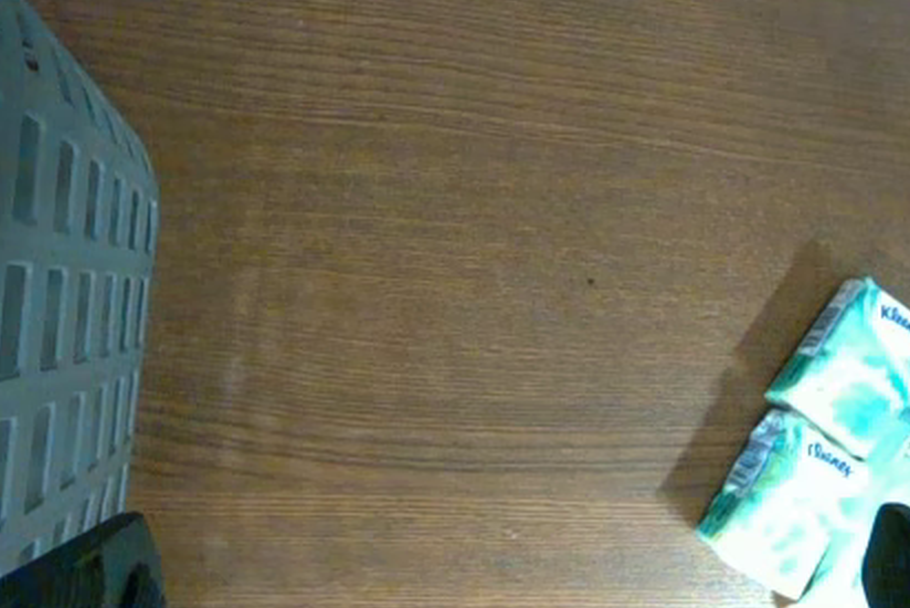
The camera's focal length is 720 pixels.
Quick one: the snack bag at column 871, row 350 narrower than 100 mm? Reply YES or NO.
YES.

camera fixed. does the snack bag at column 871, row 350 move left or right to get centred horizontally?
left

